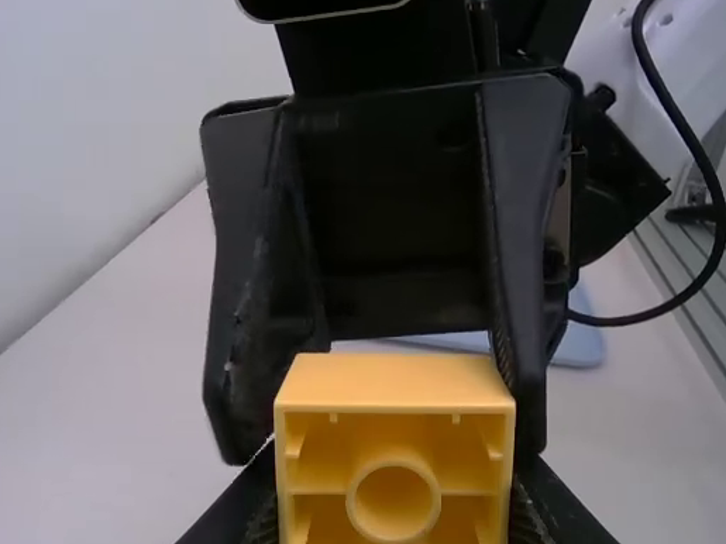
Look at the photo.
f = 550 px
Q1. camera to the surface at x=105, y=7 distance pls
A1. I'd say 24.1 inches.

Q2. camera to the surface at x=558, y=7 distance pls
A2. I'd say 7.9 inches.

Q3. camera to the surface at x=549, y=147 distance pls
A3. I'd say 4.1 inches.

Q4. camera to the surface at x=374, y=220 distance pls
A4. I'd say 5.6 inches.

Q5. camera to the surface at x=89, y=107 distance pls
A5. I'd say 24.1 inches.

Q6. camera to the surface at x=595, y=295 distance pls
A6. I'd say 26.0 inches.

